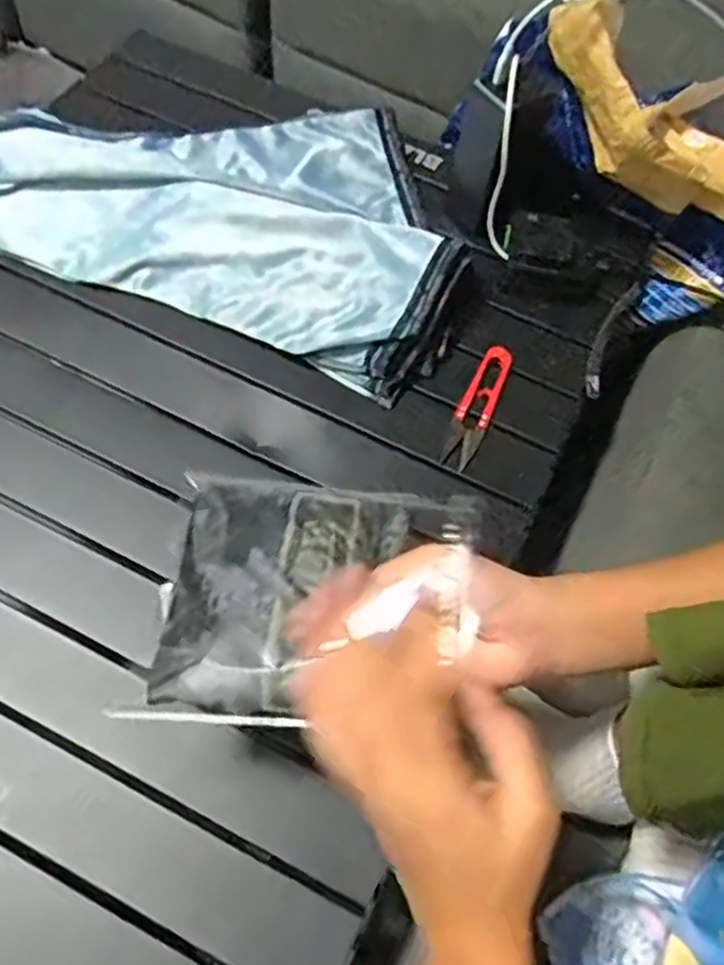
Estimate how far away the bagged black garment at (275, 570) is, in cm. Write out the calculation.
Endpoints: (107, 713), (474, 502)
Actual size ≈ 21.5 cm
Apparent size = √((474 - 107)² + (713 - 502)²) = 423 px
Focal length ≈ 720 px
Depth = focal length · actual size / apparent size = 720 · 21.5 / 423 = 36.6 cm
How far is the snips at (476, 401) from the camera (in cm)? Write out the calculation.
Endpoints: (501, 345), (444, 464)
Actual size ≈ 10.7 cm
Apparent size = √((501 - 444)² + (464 - 345)²) = 132 px
Depth = focal length · actual size / apparent size = 720 · 10.7 / 132 = 58.4 cm
